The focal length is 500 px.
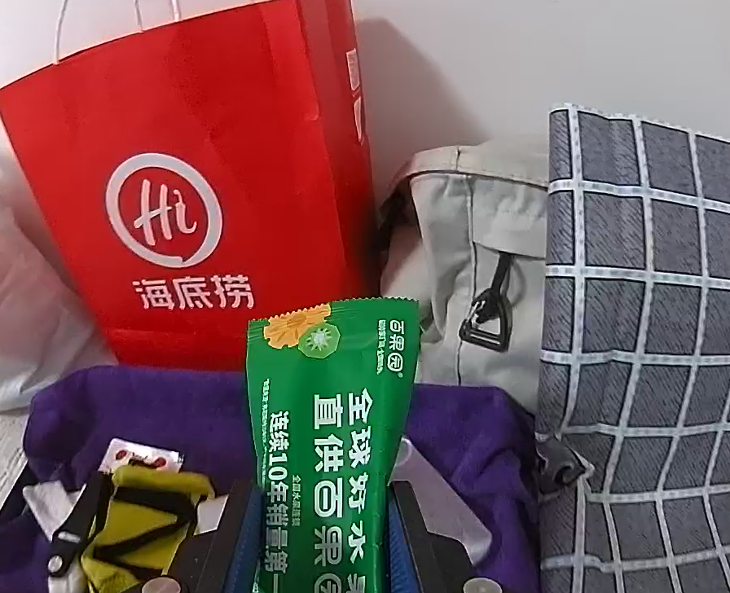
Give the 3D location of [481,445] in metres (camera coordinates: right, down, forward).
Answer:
(0.070, 0.086, 0.283)

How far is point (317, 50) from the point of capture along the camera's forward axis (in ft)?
0.83

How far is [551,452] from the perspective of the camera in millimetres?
244

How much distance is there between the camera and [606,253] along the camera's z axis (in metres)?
0.23

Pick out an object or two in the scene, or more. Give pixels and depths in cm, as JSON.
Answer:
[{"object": "beige backpack", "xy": [475, 270], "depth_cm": 31.6}, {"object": "grey checked cushion", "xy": [703, 336], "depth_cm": 23.0}, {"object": "yellow-and-black pouch", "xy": [141, 531], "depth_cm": 25.9}]

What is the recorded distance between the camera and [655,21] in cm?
29.8

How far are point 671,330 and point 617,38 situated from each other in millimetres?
232

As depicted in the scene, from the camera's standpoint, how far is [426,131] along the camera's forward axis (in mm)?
380

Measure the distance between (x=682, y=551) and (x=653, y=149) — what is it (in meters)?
0.22

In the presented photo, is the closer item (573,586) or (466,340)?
(573,586)

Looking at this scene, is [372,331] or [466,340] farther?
[466,340]

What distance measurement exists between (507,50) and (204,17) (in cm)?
21.8

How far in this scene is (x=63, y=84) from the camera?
254mm

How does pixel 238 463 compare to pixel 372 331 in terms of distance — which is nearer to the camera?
pixel 372 331

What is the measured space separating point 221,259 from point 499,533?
0.781 ft

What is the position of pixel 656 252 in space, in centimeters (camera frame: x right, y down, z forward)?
(14.9, -2.7, 22.6)

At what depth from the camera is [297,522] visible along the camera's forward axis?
0.349 ft

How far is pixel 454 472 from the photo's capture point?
11.18 inches
